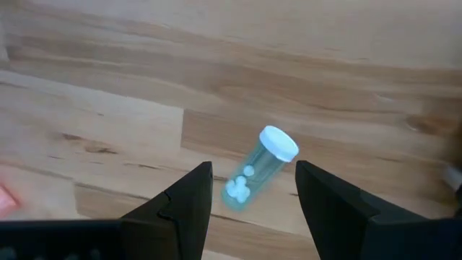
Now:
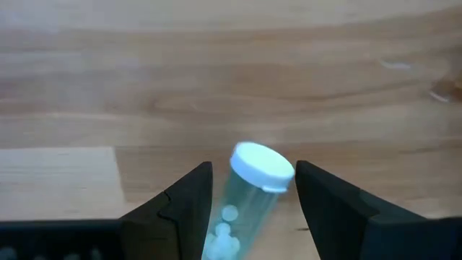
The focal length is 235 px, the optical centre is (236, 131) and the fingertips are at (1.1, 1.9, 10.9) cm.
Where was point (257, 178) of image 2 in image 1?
[273, 150]
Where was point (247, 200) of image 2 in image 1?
[262, 164]
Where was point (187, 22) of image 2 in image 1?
[256, 41]
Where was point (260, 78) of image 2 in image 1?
[292, 86]
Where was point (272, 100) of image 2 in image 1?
[296, 102]
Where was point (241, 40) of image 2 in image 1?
[287, 59]
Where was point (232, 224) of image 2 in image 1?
[248, 178]
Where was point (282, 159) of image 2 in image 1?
[292, 142]
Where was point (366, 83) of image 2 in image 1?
[362, 106]
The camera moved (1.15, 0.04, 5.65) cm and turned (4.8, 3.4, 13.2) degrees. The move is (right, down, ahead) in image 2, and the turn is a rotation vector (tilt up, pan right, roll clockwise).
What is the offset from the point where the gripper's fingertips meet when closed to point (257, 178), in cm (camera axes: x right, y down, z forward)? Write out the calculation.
Same point in image 1: (273, 150)
Lens distortion: small, but the point shifts too little to triangulate reliably
Depth ≈ 10.6 cm
Right of the camera = (x - centre x) × depth / focal length = (257 - 236) × 10.6 / 235 = 0.9 cm
Down from the camera = (y - centre y) × depth / focal length = (178 - 131) × 10.6 / 235 = 2.1 cm
From the fingertips = (right, down, depth) - fingertips = (0.9, 2.1, 10.6) - (1.1, 1.9, 10.9) = (-0.2, 0.2, -0.3) cm
If I closed now, would that point be between the fingertips? yes
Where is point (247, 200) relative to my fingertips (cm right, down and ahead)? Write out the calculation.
Same point in image 1: (262, 164)
Lens distortion: small
Without the rotation = (262, 164) rotated by (-4.8, -3.4, -13.2) degrees = (258, 179)
Shift in y = 179 - 200 = -21 px
Pixels from centre = 179 - 131 = 48 px
Depth = (focal length × move down - pixels from centre × move ahead) / shift = (235 × 0.04 - 48 × 5.65) / (-21) = (9.4 - 271.2) / (-21) = -261.8 / (-21) = 12.5 cm
Right of the camera = (x - centre x) × depth / focal length = (247 - 236) × 12.5 / 235 = 0.6 cm
Down from the camera = (y - centre y) × depth / focal length = (200 - 131) × 12.5 / 235 = 3.7 cm
From the fingertips = (right, down, depth) - fingertips = (0.6, 3.7, 12.5) - (1.1, 1.9, 10.9) = (-0.5, 1.8, 1.6) cm
If I closed now, would that point be between the fingertips? no
